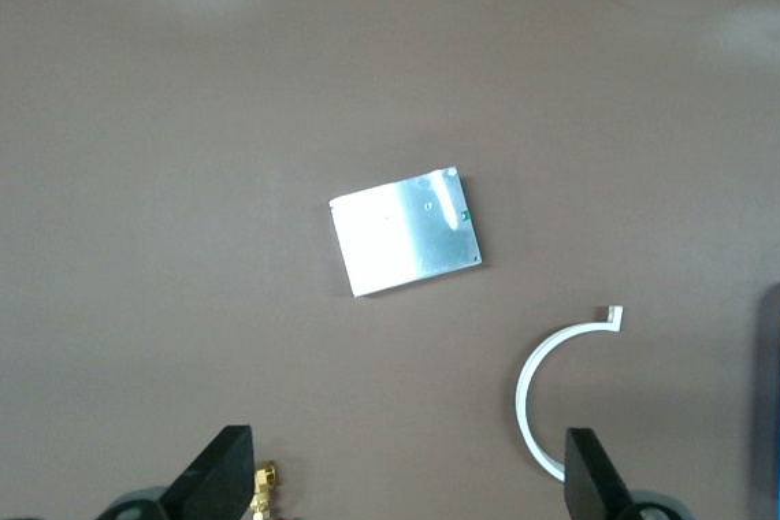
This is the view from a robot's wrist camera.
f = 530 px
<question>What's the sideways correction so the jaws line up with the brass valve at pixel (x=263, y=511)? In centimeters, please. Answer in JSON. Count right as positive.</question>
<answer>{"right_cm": -17.1}</answer>
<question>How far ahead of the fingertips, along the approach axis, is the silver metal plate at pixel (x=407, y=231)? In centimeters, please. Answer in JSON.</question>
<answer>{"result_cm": 36.4}</answer>
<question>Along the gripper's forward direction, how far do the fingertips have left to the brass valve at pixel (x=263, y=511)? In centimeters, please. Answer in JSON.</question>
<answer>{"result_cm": 34.8}</answer>
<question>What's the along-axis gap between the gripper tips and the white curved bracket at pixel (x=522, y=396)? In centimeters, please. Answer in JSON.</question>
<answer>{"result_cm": 35.3}</answer>
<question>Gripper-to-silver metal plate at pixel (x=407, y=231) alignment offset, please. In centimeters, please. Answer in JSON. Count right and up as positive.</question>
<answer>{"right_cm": -2.5, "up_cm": 5.4}</answer>
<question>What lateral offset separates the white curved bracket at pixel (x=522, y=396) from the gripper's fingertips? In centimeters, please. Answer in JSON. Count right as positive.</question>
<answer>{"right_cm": 8.9}</answer>
